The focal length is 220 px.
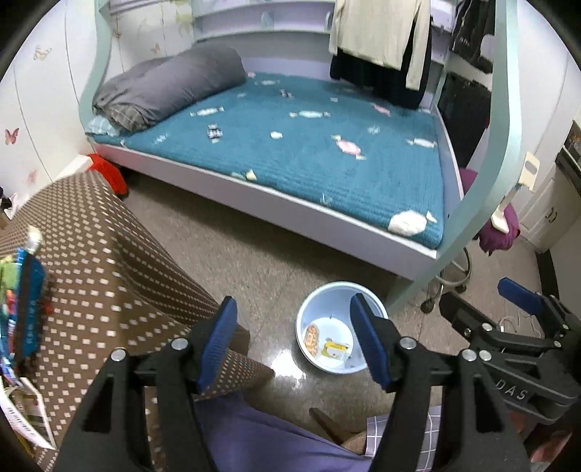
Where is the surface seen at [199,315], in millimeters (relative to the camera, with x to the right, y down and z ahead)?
(-149, 117, 323)

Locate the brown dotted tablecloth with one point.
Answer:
(90, 272)

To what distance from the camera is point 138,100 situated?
0.701m

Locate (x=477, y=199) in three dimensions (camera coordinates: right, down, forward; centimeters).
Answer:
(37.8, -8.8, 33.5)

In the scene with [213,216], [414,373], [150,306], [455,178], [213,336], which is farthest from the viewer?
[213,216]

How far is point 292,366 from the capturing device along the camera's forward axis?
69.5cm

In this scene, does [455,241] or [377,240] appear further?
[377,240]

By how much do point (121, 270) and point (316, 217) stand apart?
0.504 m

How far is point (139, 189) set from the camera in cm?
118.8

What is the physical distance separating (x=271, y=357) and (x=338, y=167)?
2.176ft

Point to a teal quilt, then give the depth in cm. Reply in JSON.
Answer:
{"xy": [308, 151], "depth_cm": 66.5}

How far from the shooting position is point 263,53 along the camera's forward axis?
1.231 meters

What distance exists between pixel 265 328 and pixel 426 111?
1.466m

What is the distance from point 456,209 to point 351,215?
28.0 cm

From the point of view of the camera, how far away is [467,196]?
390 millimetres

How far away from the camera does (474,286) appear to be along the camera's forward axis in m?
0.864

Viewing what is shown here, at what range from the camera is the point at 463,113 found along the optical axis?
0.706 m

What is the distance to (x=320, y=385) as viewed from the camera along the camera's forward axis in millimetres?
655

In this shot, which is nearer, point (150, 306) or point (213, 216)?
point (150, 306)

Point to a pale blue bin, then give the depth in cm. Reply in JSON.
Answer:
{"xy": [326, 301], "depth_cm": 66.8}
